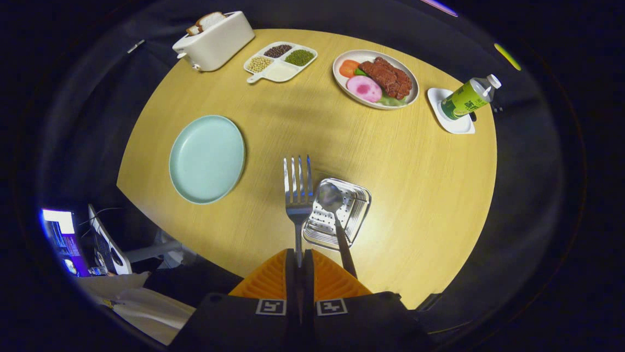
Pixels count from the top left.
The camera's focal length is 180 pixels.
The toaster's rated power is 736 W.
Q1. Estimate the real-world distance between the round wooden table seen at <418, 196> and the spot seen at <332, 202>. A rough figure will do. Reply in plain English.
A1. approx 7 in

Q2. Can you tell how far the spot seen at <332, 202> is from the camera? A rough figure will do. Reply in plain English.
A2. About 11 in from the camera.

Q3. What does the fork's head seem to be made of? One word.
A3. Metal

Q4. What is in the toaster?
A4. Slices of bread are in the toaster.

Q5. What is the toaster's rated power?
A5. The toaster's rated power is 736 W.

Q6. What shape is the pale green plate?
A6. Round

